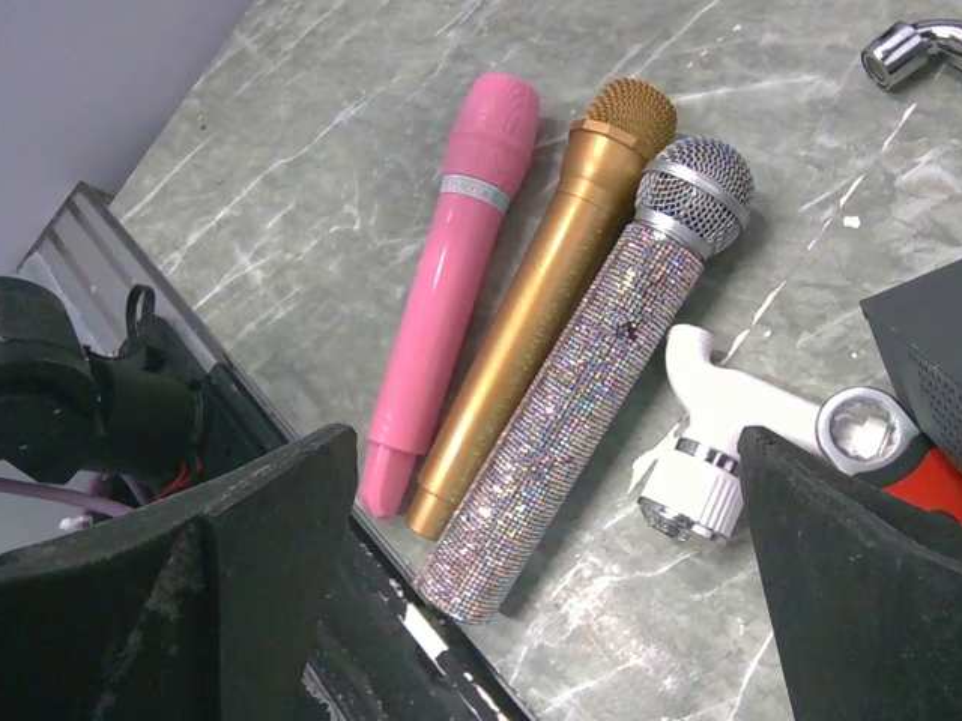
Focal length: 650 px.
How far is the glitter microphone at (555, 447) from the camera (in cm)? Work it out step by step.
True size: about 22.9 cm
Edge pixels: (460, 620), (725, 143)
Size in the image = sqrt((725 - 460)^2 + (620 - 143)^2) = 546 px
Distance = focal length * true size / size in the image = 650 * 22.9 / 546 = 27.3 cm
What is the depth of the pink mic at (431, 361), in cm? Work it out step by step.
True size: about 23.2 cm
Edge pixels: (389, 516), (509, 75)
Size in the image = sqrt((509 - 389)^2 + (516 - 75)^2) = 457 px
Distance = focal length * true size / size in the image = 650 * 23.2 / 457 = 33.0 cm
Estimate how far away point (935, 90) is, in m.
0.285
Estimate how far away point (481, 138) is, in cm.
32.8
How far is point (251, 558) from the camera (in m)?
0.101
